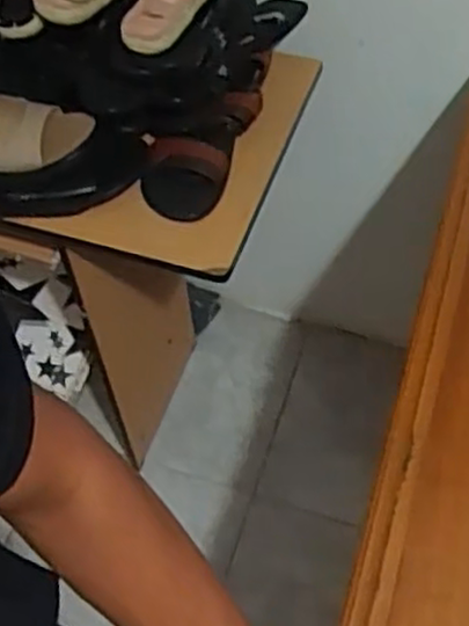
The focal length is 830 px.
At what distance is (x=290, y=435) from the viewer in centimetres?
158.9

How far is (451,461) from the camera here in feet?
2.65

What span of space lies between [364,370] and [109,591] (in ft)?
3.56

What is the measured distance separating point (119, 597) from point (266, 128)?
2.477 feet

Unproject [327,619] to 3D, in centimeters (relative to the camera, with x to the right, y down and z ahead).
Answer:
(15.8, 52.4, 145.2)

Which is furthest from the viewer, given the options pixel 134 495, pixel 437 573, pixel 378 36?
pixel 378 36

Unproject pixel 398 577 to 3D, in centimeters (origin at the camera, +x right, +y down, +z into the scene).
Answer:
(14.4, 23.1, 74.1)

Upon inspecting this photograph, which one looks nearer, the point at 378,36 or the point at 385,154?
the point at 378,36

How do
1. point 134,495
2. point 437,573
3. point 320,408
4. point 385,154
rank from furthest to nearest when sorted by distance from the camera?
1. point 320,408
2. point 385,154
3. point 437,573
4. point 134,495

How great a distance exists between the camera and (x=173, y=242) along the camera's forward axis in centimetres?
99.3

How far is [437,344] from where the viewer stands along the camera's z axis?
34.08 inches

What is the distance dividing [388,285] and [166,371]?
48.6 cm

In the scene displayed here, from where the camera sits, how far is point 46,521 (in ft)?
1.47

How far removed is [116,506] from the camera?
448 millimetres

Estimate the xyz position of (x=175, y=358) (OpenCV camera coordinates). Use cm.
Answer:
(-11.3, 8.6, 158.8)

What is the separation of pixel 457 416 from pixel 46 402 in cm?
51.8

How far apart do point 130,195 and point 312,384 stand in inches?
27.76

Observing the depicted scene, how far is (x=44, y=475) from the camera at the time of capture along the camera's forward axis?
437 mm

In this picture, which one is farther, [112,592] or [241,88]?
[241,88]

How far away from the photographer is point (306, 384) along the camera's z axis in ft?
5.21

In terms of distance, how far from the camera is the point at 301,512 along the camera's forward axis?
1530 millimetres

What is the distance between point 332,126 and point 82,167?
492 mm

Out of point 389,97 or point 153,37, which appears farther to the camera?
point 389,97
